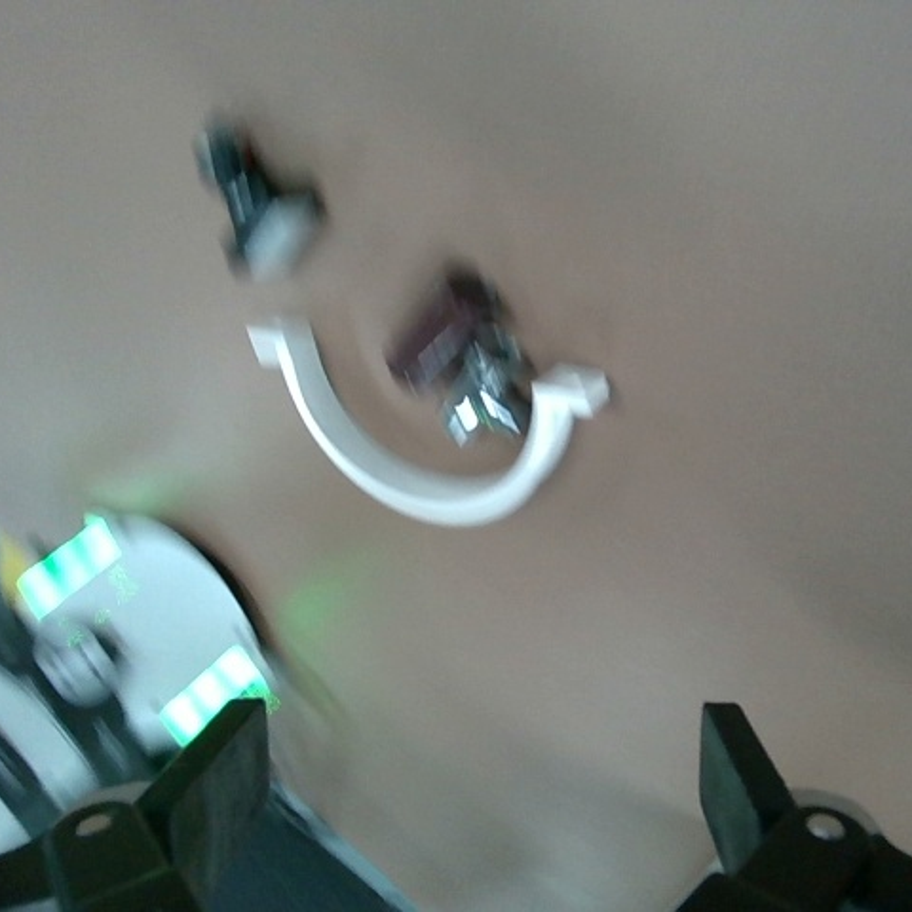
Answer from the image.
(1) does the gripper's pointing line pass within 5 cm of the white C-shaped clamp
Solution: No.
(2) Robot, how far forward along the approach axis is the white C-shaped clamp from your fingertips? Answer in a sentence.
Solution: The forward offset of the white C-shaped clamp from the gripper's fingertips along the gripper's axis is 17.4 cm.
